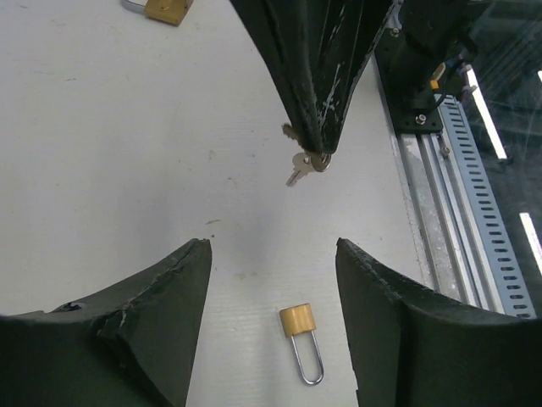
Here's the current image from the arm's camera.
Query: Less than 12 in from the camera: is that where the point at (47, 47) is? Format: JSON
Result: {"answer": false}
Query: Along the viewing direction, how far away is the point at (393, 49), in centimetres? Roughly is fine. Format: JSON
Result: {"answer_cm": 50}
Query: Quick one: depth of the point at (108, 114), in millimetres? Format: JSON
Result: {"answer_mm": 405}
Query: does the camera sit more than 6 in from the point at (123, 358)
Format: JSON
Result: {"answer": false}
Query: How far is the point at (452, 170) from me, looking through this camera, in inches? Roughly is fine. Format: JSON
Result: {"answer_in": 17}
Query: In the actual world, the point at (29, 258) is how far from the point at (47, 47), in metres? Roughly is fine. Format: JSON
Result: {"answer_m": 0.29}
